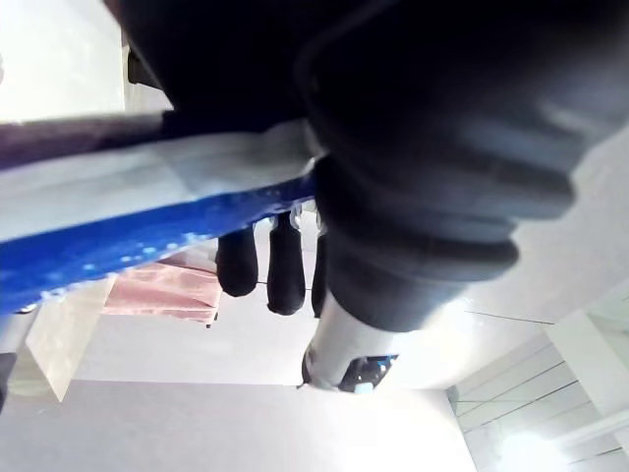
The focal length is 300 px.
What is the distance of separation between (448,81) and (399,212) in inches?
1.54

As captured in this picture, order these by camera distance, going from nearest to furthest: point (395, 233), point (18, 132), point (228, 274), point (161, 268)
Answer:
point (18, 132), point (395, 233), point (228, 274), point (161, 268)

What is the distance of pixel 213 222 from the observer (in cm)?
8.9

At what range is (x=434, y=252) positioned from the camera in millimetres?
115

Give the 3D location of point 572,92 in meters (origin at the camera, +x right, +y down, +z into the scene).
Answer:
(0.065, -0.040, 0.077)

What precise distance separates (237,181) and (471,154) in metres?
0.069

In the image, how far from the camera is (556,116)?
8.3cm

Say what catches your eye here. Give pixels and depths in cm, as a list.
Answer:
- blue tube (146,234): 8.1 cm

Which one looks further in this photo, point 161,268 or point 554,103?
point 161,268

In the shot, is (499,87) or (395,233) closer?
(499,87)

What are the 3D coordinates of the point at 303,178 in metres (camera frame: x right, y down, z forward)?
(-0.007, -0.025, 0.109)

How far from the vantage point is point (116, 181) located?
79mm

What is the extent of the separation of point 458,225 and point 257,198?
74 mm

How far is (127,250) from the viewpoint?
0.268 feet

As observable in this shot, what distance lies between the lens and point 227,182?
0.260 feet

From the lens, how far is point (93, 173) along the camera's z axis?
7.7 cm

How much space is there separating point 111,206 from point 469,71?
10.0 centimetres

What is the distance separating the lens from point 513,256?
0.130 metres
